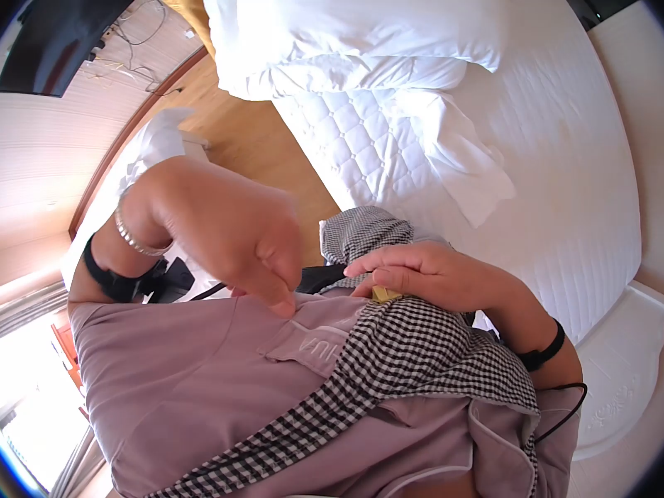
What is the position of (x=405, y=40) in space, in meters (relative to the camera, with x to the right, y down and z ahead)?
(0.145, -0.408, 0.360)

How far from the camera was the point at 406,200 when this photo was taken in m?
0.708

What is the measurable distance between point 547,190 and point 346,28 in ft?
2.670

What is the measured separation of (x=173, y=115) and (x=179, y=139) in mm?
147

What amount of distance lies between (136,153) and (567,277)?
1849 mm

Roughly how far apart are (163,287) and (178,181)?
13.3 centimetres

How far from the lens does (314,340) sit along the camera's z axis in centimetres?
15.9

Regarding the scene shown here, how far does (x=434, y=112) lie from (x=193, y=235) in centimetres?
66.0

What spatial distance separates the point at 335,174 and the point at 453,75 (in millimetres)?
434

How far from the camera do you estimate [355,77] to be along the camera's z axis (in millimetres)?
465

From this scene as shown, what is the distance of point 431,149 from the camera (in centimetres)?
63.9

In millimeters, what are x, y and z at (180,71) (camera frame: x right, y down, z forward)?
(-1012, -1152, 1140)

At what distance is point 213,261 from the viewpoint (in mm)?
131

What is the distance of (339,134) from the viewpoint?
644mm

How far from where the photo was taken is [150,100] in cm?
116.9

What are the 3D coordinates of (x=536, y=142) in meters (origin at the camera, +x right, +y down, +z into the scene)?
(0.695, -0.354, 0.597)

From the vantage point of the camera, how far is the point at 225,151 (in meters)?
1.330

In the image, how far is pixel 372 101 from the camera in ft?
1.984
